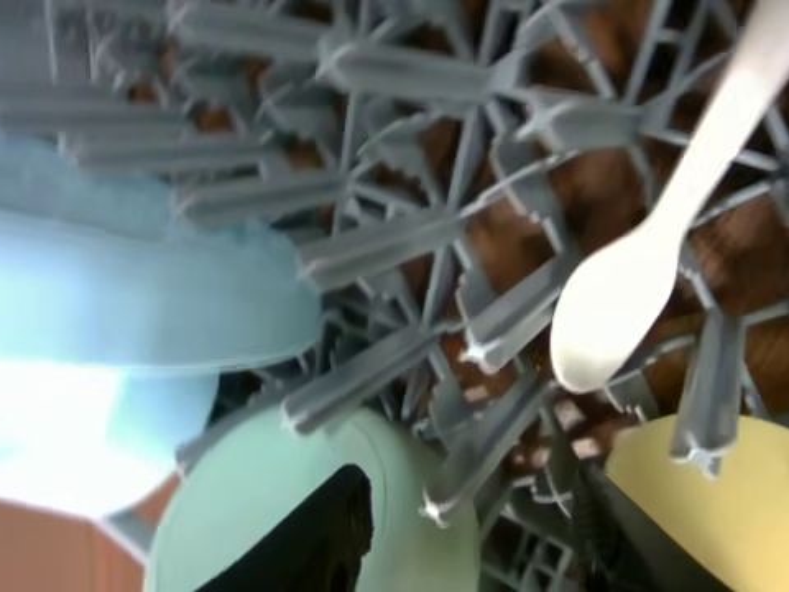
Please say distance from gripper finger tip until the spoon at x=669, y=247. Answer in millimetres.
94 millimetres.
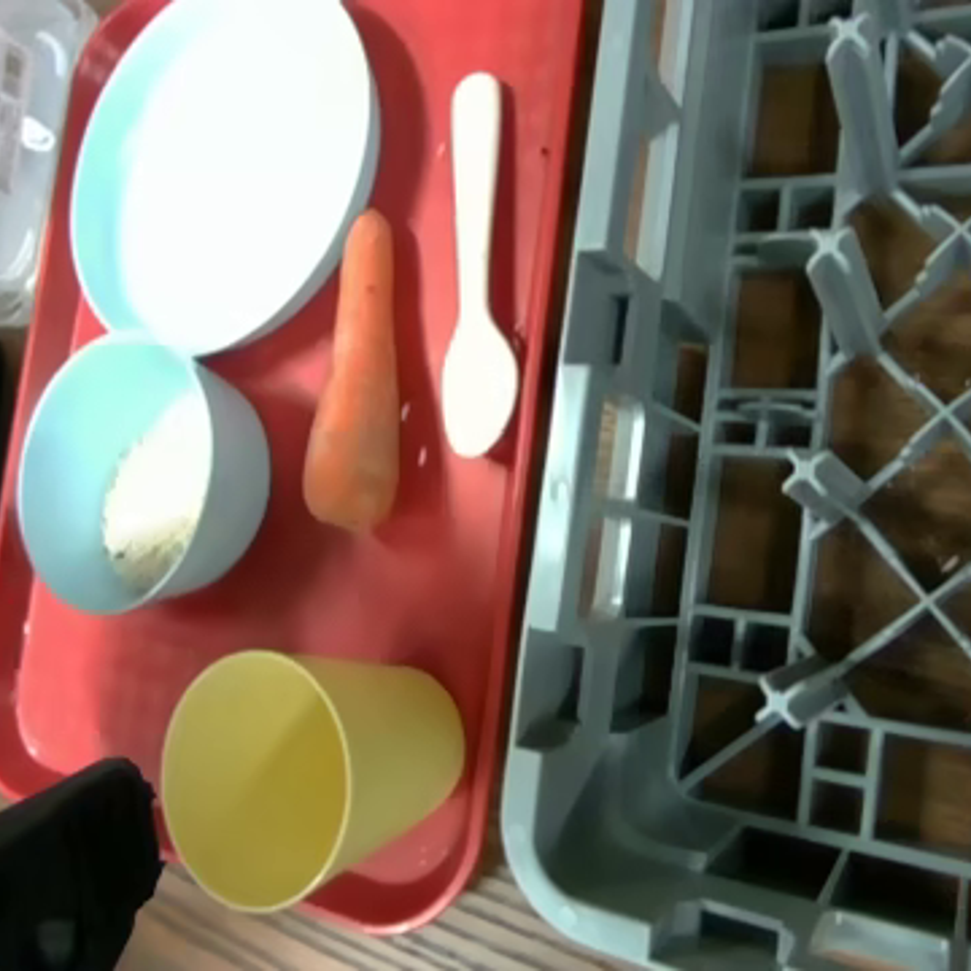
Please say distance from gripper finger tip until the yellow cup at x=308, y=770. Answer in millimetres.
241 millimetres.
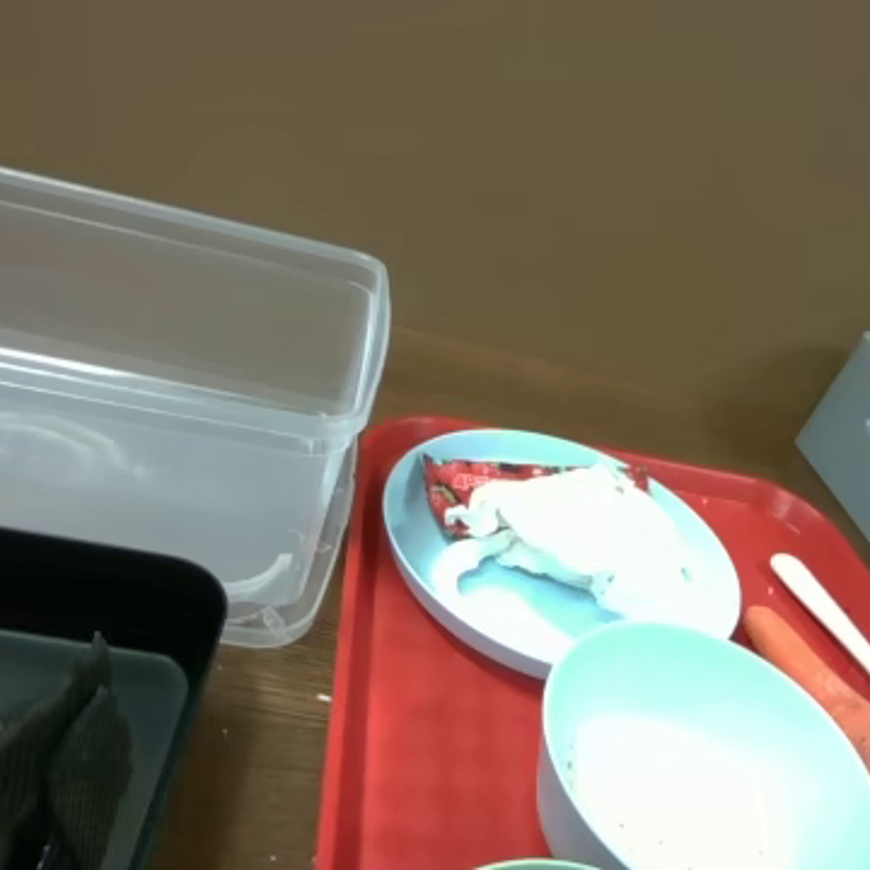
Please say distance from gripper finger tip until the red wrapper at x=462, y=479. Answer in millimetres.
324 millimetres.
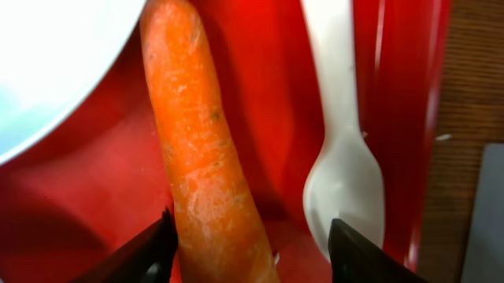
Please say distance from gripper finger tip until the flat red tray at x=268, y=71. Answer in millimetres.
60 millimetres.
